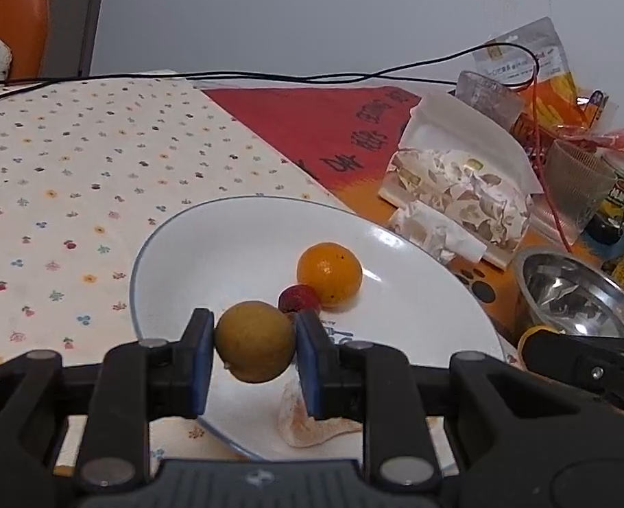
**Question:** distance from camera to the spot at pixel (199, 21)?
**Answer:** 47.9 in

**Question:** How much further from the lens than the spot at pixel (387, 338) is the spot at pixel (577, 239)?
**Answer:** 10.5 in

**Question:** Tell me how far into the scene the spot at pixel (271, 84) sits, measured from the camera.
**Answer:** 26.3 in

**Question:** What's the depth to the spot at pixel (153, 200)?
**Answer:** 14.0 in

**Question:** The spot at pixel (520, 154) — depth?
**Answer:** 15.8 in

